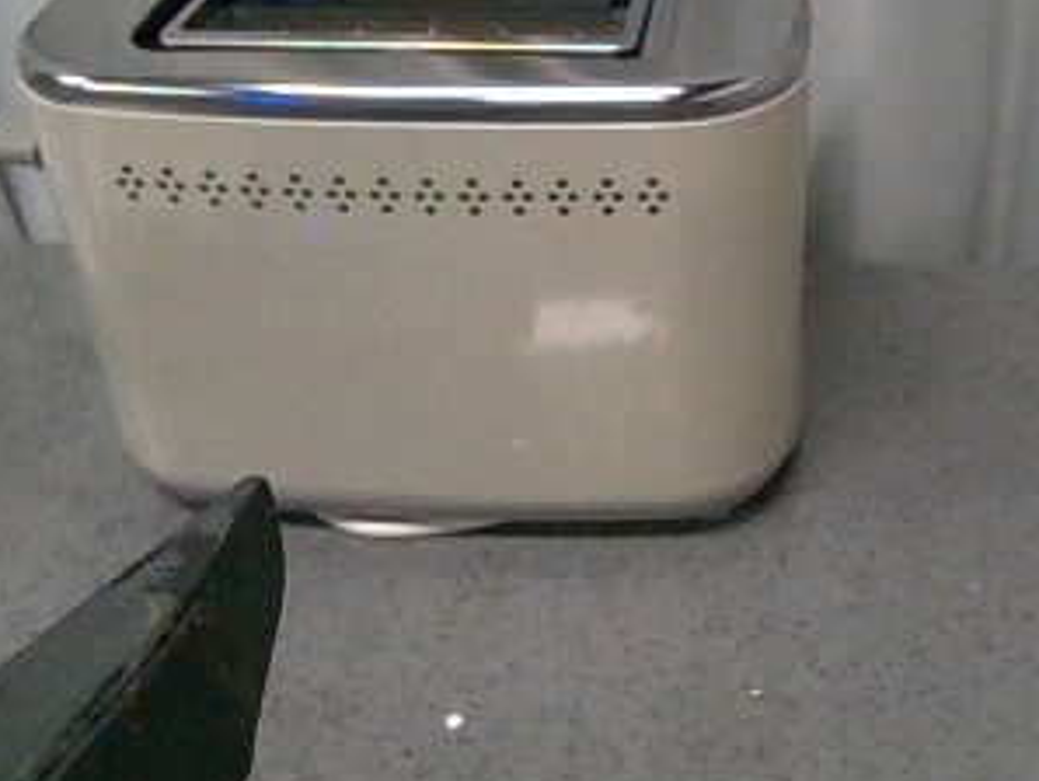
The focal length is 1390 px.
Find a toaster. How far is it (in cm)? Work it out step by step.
Position in the image: (427, 221)
Endpoints: (64, 221), (803, 221)
Apparent size = 803 - 64 = 739 px
True size ≈ 23.5 cm
Depth = focal length * true size / apparent size = 1390 * 23.5 / 739 = 44.2 cm
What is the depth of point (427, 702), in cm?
43.5
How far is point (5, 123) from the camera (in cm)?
47.6
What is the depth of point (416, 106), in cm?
40.2
